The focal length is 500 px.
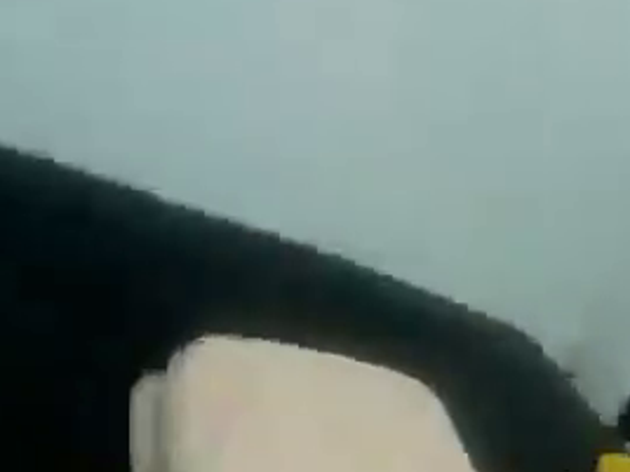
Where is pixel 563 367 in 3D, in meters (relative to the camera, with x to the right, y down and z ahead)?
(0.476, 0.235, 0.838)

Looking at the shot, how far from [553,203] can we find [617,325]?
15.82 inches

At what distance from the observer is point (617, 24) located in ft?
1.628

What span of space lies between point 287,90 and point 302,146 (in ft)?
0.196

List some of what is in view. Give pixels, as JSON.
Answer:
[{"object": "cream towel", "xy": [287, 444]}]

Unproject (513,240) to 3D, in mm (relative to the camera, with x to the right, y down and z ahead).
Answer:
(266, 0, 630)

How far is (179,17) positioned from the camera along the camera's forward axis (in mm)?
378

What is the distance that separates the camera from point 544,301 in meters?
0.719

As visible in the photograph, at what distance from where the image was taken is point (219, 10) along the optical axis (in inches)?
15.21

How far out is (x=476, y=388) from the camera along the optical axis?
446 millimetres

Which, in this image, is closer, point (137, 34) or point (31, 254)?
point (31, 254)

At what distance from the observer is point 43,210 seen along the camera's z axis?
32.0cm

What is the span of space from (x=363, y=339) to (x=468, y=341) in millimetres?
211

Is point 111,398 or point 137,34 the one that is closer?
point 111,398

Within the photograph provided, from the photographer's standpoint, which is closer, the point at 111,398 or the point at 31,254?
the point at 111,398

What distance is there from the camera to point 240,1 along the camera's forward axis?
0.388m

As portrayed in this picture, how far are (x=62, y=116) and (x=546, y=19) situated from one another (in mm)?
500

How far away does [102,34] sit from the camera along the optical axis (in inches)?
14.22
